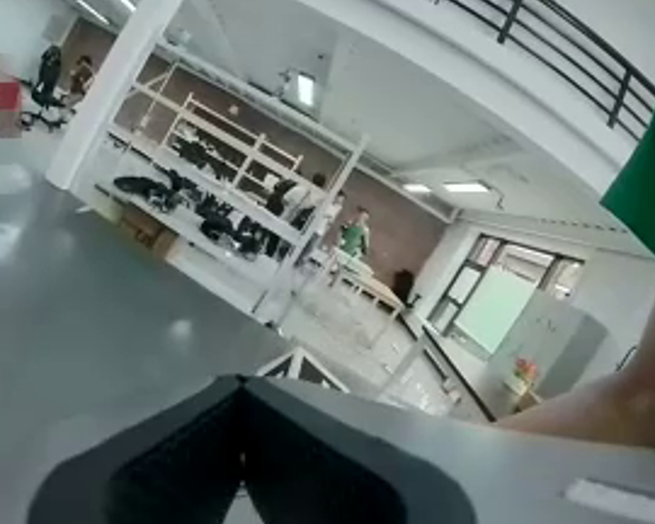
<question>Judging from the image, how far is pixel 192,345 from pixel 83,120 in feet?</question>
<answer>6.8</answer>
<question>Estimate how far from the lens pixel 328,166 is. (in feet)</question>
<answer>22.2</answer>
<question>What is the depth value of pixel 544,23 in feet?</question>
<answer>9.1</answer>
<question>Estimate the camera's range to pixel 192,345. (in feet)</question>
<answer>6.9</answer>
